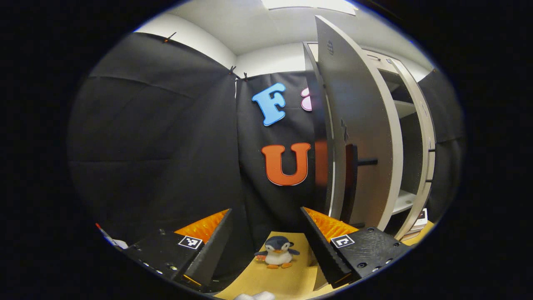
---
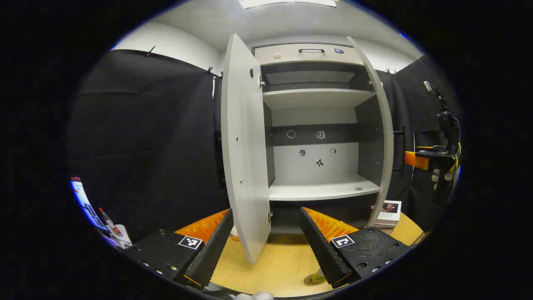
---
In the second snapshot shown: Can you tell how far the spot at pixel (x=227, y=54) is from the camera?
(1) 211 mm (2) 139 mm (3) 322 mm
(1)
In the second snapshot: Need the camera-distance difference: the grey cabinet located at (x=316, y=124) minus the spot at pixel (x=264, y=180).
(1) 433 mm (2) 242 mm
(2)
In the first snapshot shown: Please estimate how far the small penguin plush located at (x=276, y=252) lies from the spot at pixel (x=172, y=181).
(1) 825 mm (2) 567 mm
(2)
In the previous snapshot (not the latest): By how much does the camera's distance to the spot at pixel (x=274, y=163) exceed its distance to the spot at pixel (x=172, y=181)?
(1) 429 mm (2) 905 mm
(1)
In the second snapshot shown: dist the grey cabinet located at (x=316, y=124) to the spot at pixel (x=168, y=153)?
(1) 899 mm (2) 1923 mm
(1)
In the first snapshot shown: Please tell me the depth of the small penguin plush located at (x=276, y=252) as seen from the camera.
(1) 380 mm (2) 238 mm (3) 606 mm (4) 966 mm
(1)
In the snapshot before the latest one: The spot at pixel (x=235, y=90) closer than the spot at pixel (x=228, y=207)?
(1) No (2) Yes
(1)
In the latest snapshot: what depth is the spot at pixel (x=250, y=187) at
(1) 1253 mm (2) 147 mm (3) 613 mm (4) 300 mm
(4)
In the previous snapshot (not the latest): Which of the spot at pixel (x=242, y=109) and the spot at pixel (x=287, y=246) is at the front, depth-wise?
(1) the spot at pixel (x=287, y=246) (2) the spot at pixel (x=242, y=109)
(1)
